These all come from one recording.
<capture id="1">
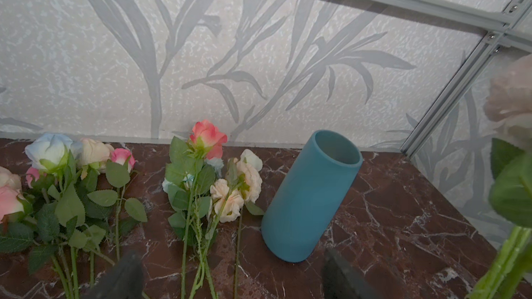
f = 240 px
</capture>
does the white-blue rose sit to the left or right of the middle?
left

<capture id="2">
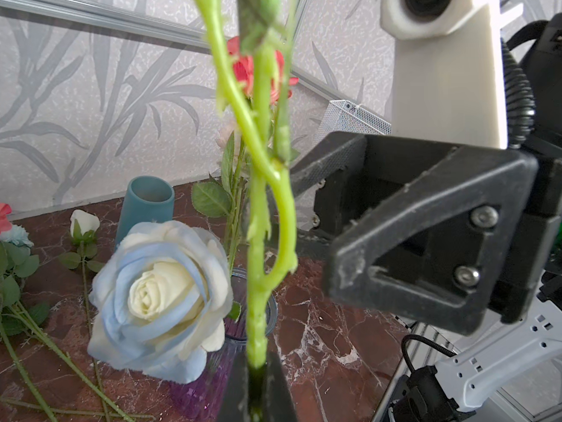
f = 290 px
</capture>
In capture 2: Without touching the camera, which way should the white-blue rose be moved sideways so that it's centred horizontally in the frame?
right

